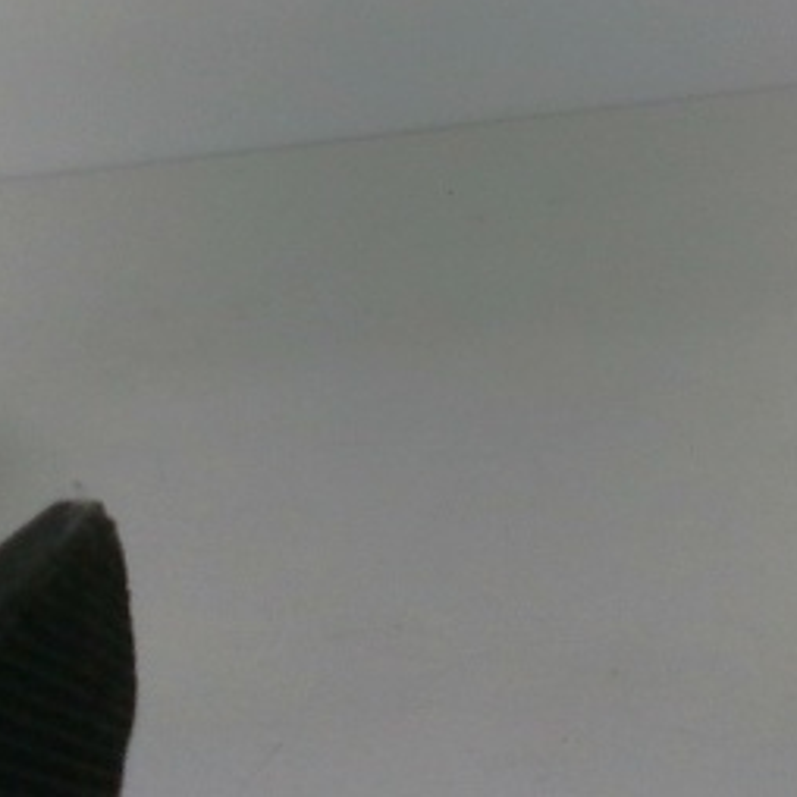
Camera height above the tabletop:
25.1 centimetres
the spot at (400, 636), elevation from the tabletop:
0.0 centimetres
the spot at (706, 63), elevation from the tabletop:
1.6 centimetres
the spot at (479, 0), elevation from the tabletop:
5.9 centimetres
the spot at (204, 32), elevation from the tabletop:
6.1 centimetres
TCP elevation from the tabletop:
16.8 centimetres
